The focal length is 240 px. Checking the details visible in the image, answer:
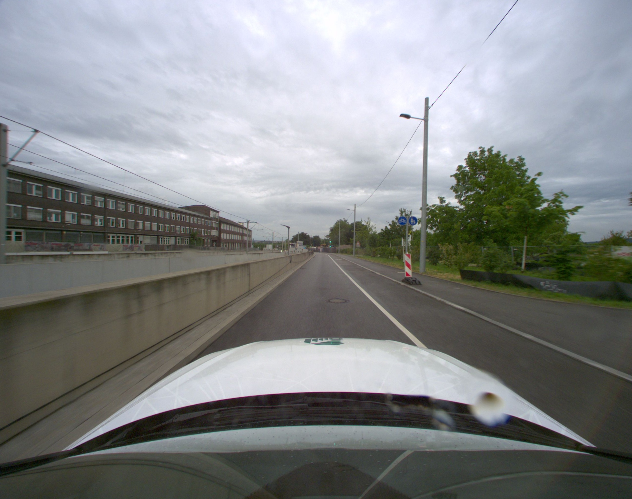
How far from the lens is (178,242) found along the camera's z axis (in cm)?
7634

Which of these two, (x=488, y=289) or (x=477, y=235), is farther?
(x=477, y=235)

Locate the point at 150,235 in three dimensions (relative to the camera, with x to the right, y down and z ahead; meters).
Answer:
(-45.42, -3.30, 63.07)

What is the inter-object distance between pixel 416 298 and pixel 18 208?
65675 millimetres

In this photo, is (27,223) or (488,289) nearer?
(488,289)

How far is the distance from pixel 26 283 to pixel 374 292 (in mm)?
13485

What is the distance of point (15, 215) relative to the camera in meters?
35.2

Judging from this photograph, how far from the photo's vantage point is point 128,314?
2.80m

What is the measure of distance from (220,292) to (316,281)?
6.10 metres

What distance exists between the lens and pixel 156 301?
10.7ft

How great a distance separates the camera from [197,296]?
4.36 m

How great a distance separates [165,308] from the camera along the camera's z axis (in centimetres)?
345

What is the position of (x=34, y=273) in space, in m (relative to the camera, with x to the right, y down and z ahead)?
(-11.54, 1.03, 9.55)

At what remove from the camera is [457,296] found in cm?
692

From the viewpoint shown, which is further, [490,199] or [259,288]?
[490,199]

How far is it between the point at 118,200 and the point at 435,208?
65.6 m

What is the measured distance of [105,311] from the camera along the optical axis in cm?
250

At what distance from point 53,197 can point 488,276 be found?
61.3 meters

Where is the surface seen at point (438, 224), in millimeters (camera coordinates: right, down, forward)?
(18706, -3779, 37508)

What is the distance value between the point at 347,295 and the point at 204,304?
432cm

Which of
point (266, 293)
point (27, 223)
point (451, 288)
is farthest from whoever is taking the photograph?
point (27, 223)

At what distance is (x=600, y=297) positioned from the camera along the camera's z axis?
680 cm

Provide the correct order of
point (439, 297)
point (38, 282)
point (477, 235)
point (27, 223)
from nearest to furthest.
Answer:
point (439, 297)
point (38, 282)
point (477, 235)
point (27, 223)
